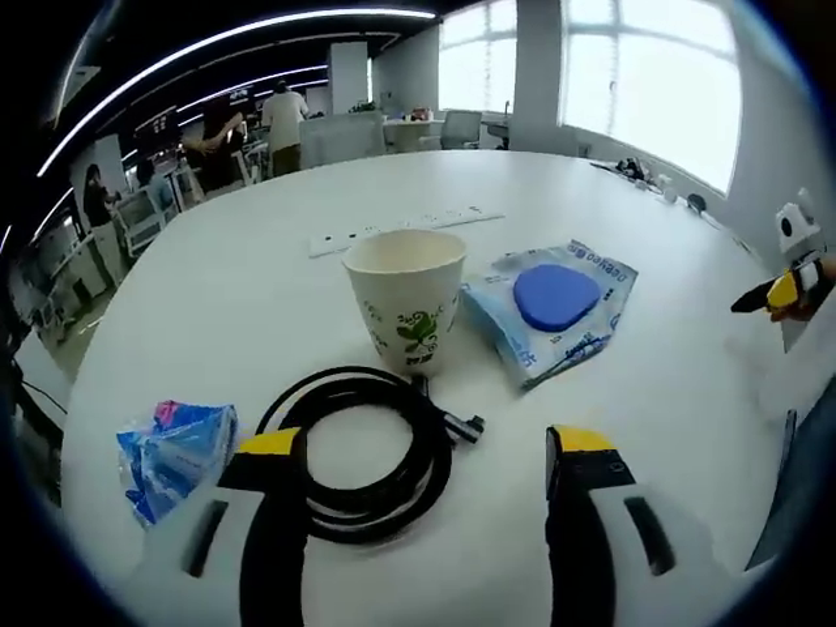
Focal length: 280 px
Question: Does nudging the white power strip on its right side, as the camera sees it, move it farther or closer, relative to the blue-lidded wet wipes pack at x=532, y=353?
Answer: farther

Question: In a mirror-image copy of this picture, where would the white power strip be relative to the blue-lidded wet wipes pack: left or right?
Answer: right

